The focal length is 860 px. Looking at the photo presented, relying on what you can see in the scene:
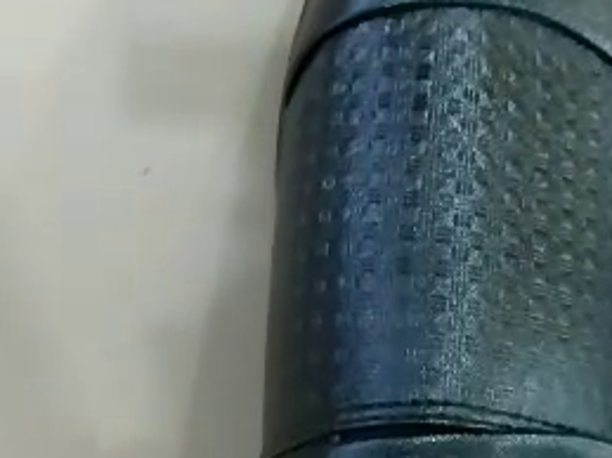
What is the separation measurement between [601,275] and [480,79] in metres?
0.040

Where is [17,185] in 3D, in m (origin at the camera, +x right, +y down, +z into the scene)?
(-0.066, -0.011, 0.191)

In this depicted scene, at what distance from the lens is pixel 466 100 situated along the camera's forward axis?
0.146 m

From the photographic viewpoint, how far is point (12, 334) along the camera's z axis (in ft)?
0.642

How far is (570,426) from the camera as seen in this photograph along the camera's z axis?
0.137 metres

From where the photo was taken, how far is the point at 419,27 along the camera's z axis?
149 mm

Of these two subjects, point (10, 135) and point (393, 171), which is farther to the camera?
point (10, 135)

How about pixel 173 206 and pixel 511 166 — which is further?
pixel 173 206

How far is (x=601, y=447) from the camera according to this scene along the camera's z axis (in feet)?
0.455

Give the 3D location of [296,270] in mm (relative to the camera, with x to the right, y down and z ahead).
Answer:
(-2, 7, 154)

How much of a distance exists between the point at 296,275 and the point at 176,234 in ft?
0.167

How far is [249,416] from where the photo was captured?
20.4 centimetres

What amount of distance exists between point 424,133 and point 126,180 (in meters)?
0.077

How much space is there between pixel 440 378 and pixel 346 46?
0.205 ft

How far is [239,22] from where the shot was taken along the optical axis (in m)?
0.191

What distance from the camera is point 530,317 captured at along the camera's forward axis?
140 mm

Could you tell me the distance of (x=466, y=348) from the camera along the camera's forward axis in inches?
5.42

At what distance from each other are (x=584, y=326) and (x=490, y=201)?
2.7 cm

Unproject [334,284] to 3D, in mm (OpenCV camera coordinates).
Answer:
(5, 9, 147)

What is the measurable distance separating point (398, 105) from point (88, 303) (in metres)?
0.091
